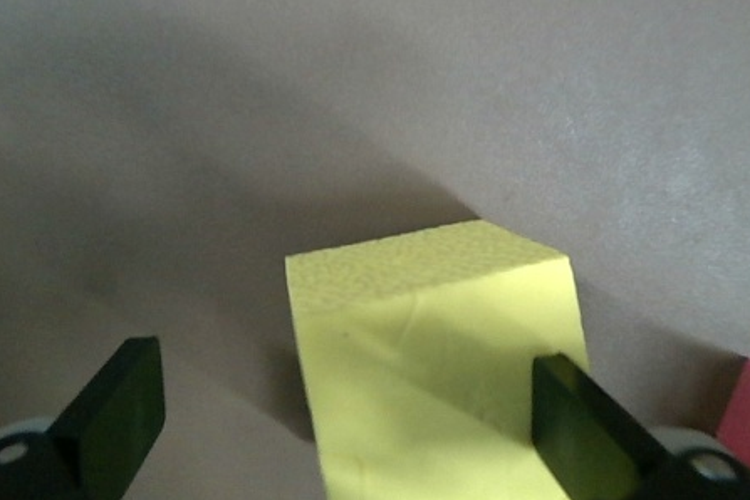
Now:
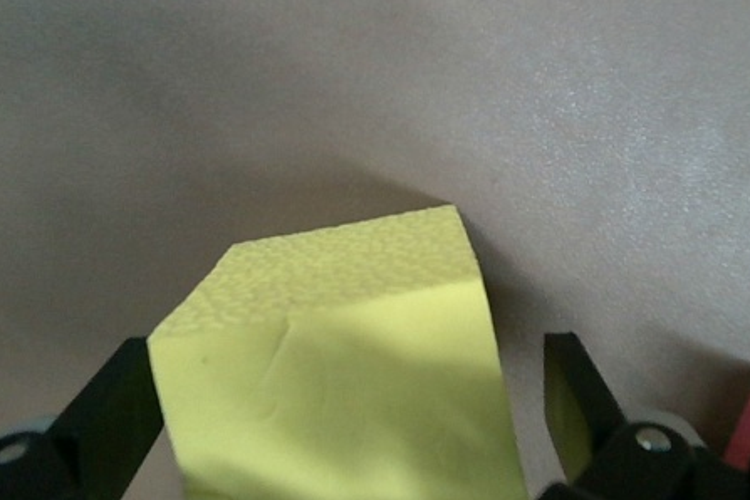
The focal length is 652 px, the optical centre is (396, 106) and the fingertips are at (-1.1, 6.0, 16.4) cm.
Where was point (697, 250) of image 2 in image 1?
[684, 255]
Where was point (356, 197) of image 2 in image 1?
[386, 215]
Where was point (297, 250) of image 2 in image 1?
[363, 256]
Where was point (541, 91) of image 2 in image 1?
[544, 120]
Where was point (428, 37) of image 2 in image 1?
[444, 76]
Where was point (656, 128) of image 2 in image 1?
[645, 149]
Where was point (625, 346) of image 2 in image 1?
[624, 341]
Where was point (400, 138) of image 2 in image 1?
[423, 163]
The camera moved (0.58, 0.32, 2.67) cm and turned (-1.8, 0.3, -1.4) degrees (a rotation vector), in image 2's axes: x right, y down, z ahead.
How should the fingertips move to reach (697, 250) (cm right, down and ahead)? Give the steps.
Same point in image 1: (684, 255)
Lens distortion: small
With the camera's turn undone = (684, 255) rotated by (1.8, -0.3, 1.4) degrees = (675, 240)
Disparity in x = 675 − 697 = -22 px
Pixels from centre = 675 − 396 = 279 px
Depth = (focal length × move right − pixels from centre × move ahead) ÷ disparity = (652 × 0.58 − 279 × 2.67) ÷ (-22) = (378.16 − 744.93) ÷ (-22) = -366.77 ÷ (-22) = 16.7 cm
Right of the camera = (x − centre x) × depth ÷ focal length = (697 − 396) × 16.7 ÷ 652 = 7.7 cm
Down from the camera = (y − centre y) × depth ÷ focal length = (250 − 106) × 16.7 ÷ 652 = 3.7 cm
Offset = (right, down, depth) − fingertips = (7.7, 3.7, 16.7) − (-1.1, 6.0, 16.4) = (8.8, -2.3, 0.3) cm
Is that point where the fingertips would close? no
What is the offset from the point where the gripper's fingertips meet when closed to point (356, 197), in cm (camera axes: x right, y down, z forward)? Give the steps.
Same point in image 1: (386, 215)
Lens distortion: small
With the camera's turn undone = (386, 215) rotated by (1.8, -0.3, 1.4) degrees = (380, 194)
Disparity in x = 380 − 356 = 24 px
Pixels from centre = 380 − 396 = -16 px
Depth = (focal length × move right − pixels from centre × move ahead) ÷ disparity = (652 × 0.58 − (-16) × 2.67) ÷ 24 = (378.16 − (-42.72)) ÷ 24 = 420.88 ÷ 24 = 17.5 cm
Right of the camera = (x − centre x) × depth ÷ focal length = (356 − 396) × 17.5 ÷ 652 = -1.1 cm
Down from the camera = (y − centre y) × depth ÷ focal length = (197 − 106) × 17.5 ÷ 652 = 2.4 cm
Offset = (right, down, depth) − fingertips = (-1.1, 2.4, 17.5) − (-1.1, 6.0, 16.4) = (0.0, -3.6, 1.1) cm
Is that point where the fingertips would close? no
